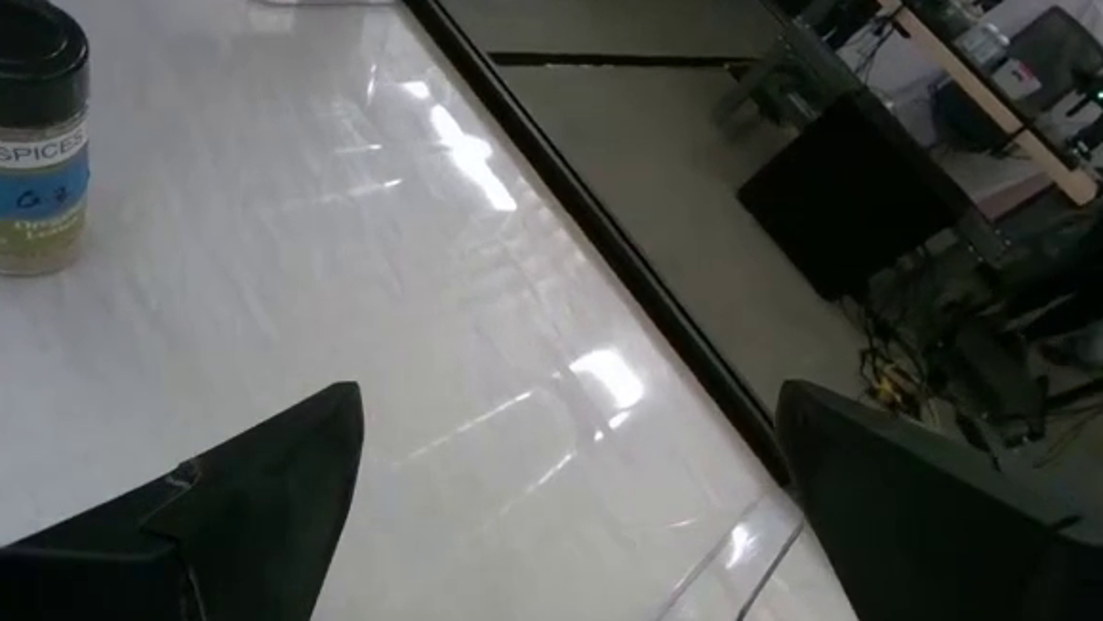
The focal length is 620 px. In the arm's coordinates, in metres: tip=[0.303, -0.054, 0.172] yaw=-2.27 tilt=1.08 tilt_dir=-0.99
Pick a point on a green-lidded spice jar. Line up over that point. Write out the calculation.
Green-lidded spice jar: at (2, 42)
Going straight down, the gripper lands at: (327, 616)
Gap right in the image ~ -0.150 m
Gap up in the image ~ 0.129 m
Image right, in the arm's axes = (cos(yaw), sin(yaw)) = (cos(-2.27), sin(-2.27)) = (-0.644, -0.765)
Image up, in the arm's axes = (-sin(yaw), cos(yaw)) = (0.765, -0.644)
Move = gap right * image right + gap up * image up = -0.150 * (-0.644, -0.765) + 0.129 * (0.765, -0.644) = (0.195, 0.032) m
Target = tip + move = (0.303, -0.054) + (0.195, 0.032) = (0.498, -0.022) m
Length of the move = sqrt(0.195**2 + 0.032**2) = 0.198 m
Lined up to begin with (within 0.02 m)? 0.198 >= 0.02, so no
